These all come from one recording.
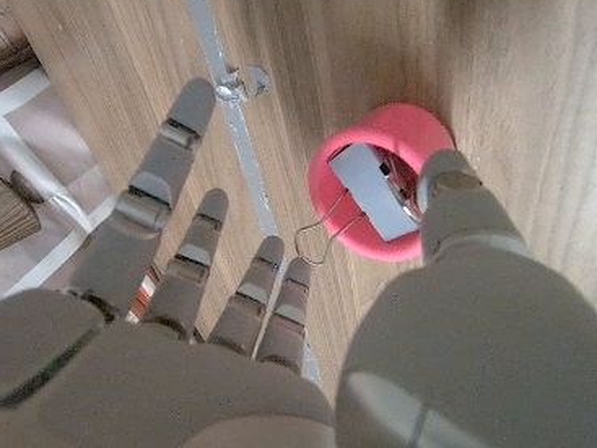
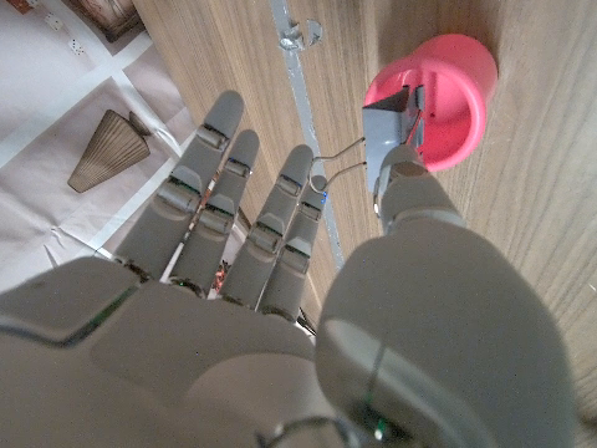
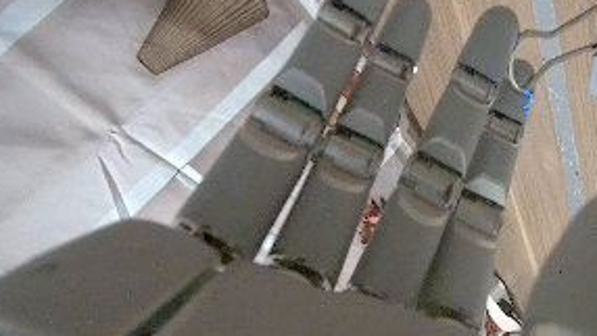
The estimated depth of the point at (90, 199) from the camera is 18.9 inches.
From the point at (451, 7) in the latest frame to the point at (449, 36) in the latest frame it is 1.4 inches.
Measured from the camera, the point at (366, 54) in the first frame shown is 7.5 inches away.
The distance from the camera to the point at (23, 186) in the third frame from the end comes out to 14.7 inches.
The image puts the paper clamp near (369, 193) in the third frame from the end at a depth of 7.1 inches.
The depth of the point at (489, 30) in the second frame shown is 6.7 inches.
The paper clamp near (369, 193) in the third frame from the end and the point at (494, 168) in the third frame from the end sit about 2.4 inches from each other.
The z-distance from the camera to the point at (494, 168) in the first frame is 7.4 inches.
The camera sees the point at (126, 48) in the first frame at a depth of 11.2 inches.
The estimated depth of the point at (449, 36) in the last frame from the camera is 16.1 inches.
